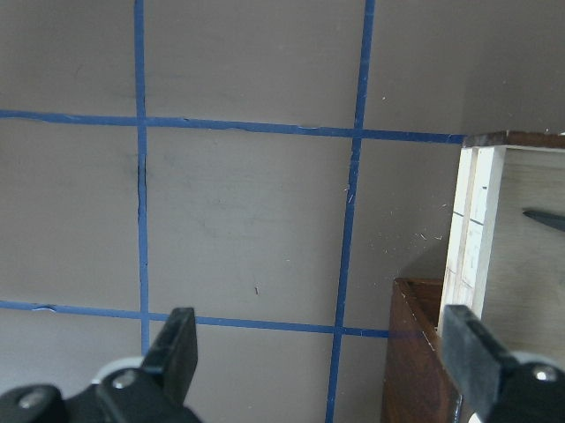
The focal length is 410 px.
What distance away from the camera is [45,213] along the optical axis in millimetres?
484

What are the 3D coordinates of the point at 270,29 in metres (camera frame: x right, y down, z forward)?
(-0.020, -0.189, 0.430)

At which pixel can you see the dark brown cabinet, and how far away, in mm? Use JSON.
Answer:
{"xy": [415, 352], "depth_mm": 383}

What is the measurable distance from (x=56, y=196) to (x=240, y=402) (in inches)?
13.35

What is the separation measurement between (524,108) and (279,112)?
26.1 centimetres

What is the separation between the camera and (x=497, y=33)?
422 mm

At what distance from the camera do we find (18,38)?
44.2 cm

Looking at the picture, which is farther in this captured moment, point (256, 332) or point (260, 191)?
point (256, 332)

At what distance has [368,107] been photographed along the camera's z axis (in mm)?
443

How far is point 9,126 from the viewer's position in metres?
0.463

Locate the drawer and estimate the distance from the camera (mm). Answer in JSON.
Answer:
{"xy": [477, 228], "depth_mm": 303}

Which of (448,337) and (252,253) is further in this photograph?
(252,253)

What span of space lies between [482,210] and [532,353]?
0.162 metres

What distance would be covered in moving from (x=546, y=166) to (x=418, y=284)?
0.185 metres

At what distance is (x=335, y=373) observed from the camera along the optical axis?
0.513 metres

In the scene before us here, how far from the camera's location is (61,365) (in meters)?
0.528

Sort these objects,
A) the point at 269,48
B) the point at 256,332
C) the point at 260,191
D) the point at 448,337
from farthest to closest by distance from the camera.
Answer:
1. the point at 256,332
2. the point at 260,191
3. the point at 269,48
4. the point at 448,337

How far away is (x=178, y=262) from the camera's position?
19.29 inches

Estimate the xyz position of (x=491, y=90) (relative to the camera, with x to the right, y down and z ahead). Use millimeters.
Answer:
(213, -127, 435)
